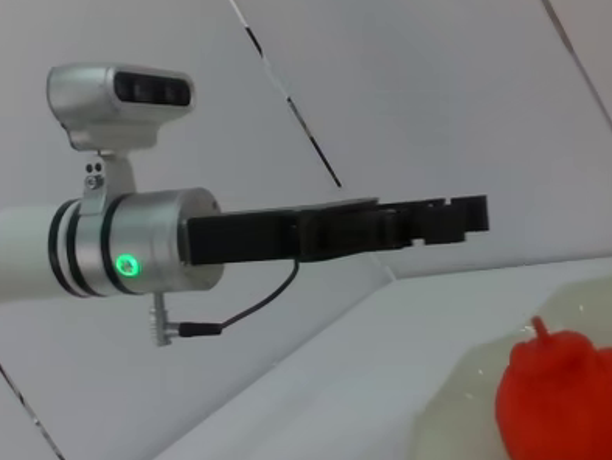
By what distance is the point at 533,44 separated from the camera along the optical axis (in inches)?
27.89

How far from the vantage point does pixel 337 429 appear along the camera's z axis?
0.739m

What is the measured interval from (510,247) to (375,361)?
164mm

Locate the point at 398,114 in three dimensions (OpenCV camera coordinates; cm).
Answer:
(8.7, -10.9, 88.9)

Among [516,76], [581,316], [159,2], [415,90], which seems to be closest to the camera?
[581,316]

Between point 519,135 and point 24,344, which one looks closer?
point 519,135

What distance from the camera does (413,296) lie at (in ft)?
3.181

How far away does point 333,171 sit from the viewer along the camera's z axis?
1047 millimetres

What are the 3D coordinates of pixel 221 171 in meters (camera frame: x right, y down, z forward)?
(-0.090, -0.062, 1.001)

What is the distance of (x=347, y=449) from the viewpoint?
0.694 meters

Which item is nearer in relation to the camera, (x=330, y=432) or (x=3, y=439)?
(x=330, y=432)

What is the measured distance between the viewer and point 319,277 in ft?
3.415

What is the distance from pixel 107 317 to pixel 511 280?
0.401 metres

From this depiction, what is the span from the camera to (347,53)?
0.902 metres

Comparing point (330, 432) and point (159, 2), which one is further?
point (159, 2)

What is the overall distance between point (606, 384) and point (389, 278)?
61.1 cm

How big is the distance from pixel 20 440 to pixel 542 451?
1.950 feet

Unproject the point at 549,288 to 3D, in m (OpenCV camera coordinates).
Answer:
(0.199, 0.048, 0.777)

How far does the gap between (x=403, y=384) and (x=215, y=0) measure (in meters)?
0.479

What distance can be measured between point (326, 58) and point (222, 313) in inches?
11.34

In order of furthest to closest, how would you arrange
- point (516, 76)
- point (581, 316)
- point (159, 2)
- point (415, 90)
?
point (159, 2)
point (415, 90)
point (516, 76)
point (581, 316)

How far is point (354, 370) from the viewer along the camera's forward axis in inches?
33.47

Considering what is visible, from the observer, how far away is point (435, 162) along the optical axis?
2.900 ft
